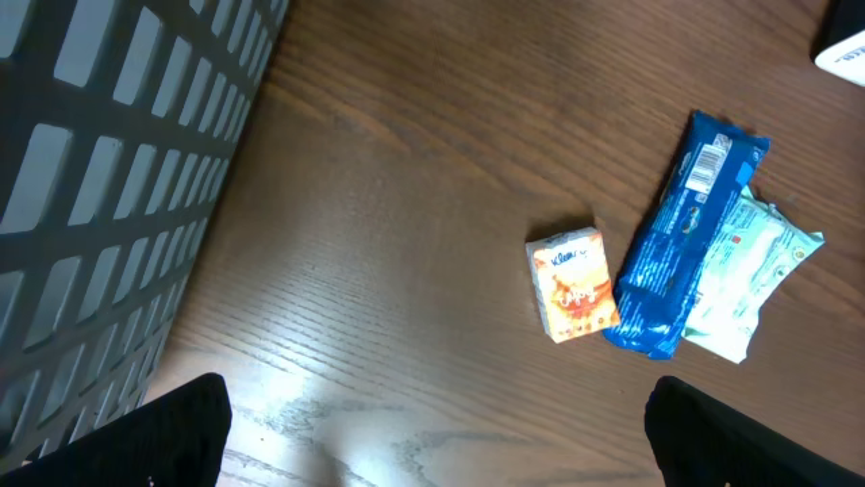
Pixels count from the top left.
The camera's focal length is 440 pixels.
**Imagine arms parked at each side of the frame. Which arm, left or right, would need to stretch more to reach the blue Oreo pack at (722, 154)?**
left

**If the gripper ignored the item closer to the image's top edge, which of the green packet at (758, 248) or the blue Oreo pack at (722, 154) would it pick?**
the green packet

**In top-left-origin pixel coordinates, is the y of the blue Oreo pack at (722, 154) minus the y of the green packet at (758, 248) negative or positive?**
negative

